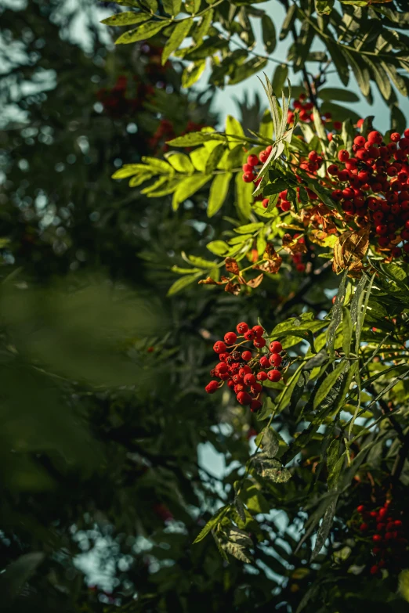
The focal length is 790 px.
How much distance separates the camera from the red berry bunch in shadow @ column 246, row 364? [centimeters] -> 57.2 centimetres
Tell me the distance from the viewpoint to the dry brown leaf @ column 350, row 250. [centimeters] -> 53.1 centimetres
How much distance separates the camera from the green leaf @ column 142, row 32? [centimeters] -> 66.3 centimetres
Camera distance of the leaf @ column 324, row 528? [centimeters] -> 53.6 centimetres
